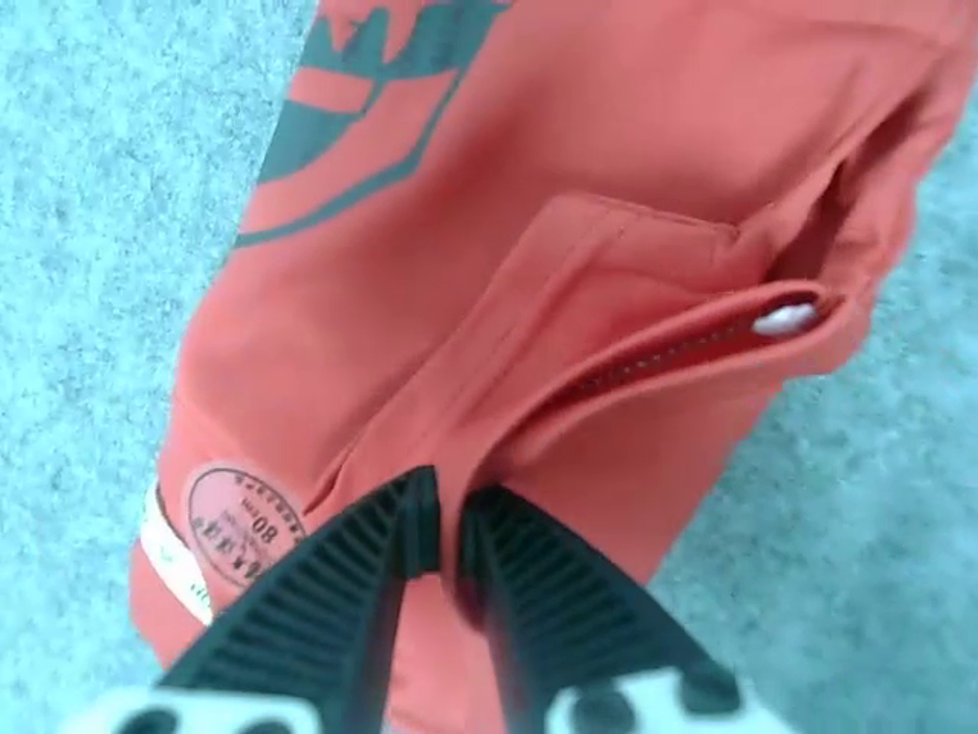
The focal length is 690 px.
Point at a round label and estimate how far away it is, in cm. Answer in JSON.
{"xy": [246, 526], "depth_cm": 16.1}
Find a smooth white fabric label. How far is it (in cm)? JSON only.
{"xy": [171, 558], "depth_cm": 16.4}
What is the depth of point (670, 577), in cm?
17.1
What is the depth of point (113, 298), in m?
0.20
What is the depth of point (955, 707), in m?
0.16
